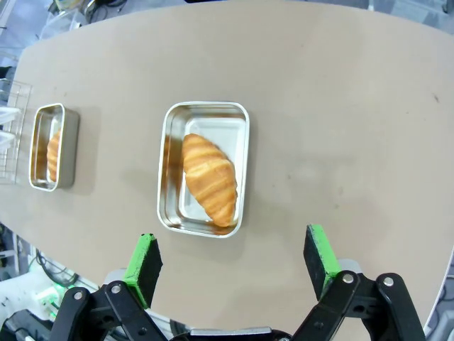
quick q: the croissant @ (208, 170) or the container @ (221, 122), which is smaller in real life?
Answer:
the croissant
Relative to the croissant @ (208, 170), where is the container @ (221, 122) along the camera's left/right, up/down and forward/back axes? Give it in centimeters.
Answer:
right by 1.6 cm, up by 7.5 cm and forward by 4.3 cm
